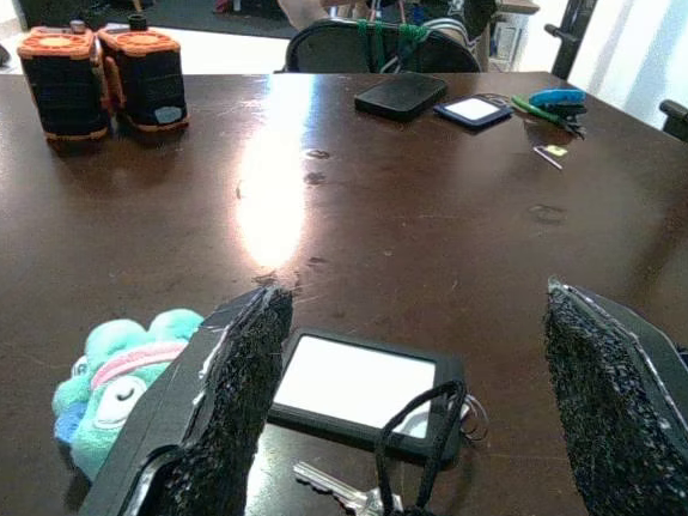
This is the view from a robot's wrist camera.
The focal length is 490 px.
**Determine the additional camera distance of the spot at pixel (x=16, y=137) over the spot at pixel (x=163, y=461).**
16.4 inches

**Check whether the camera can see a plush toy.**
yes

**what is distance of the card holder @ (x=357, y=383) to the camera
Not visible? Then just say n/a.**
10.7 inches

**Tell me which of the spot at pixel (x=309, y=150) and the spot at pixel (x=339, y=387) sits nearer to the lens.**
the spot at pixel (x=339, y=387)

